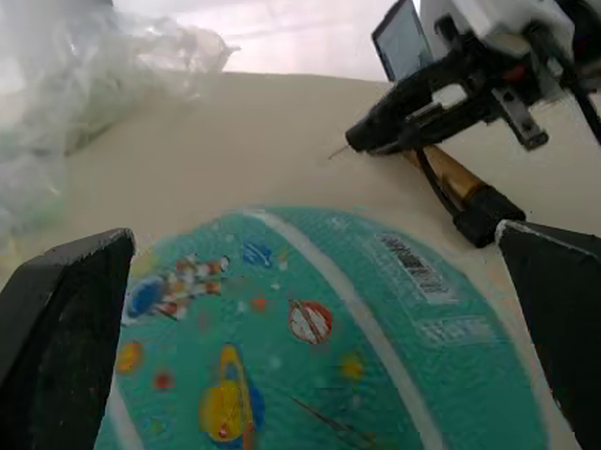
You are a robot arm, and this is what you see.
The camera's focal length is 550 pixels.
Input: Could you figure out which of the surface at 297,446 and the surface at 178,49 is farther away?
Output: The surface at 178,49
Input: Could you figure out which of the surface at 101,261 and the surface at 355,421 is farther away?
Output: The surface at 355,421
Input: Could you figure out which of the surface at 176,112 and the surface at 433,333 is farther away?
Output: The surface at 176,112
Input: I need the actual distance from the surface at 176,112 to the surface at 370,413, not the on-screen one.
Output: 23.9 in
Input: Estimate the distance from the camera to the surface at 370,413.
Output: 5.2 in
